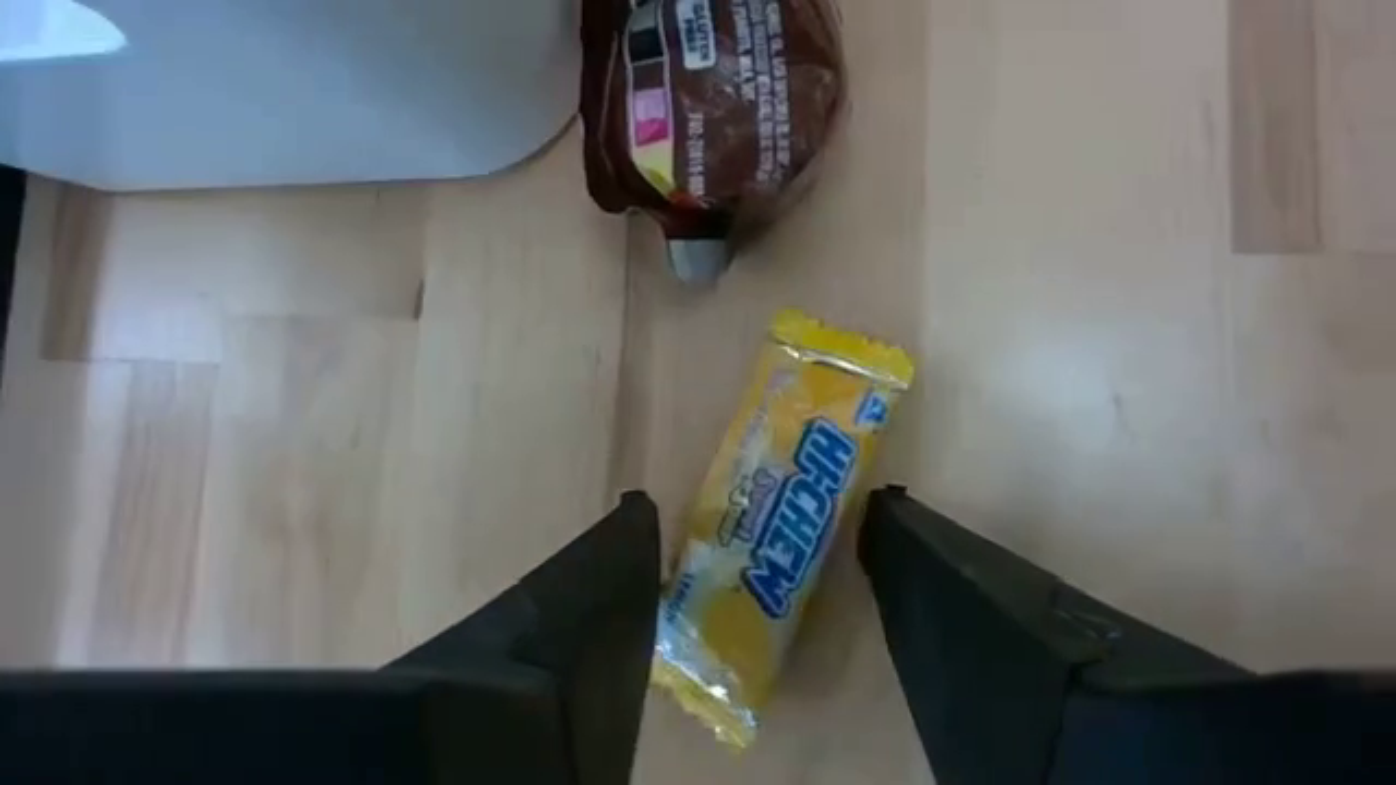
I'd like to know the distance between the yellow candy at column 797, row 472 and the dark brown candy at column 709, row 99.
Around 2.1 inches, point to point.
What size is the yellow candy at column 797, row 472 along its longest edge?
I'd guess 2.4 inches.
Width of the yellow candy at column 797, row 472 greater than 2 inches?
No
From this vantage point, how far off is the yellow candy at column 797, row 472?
Maybe 4.0 inches.
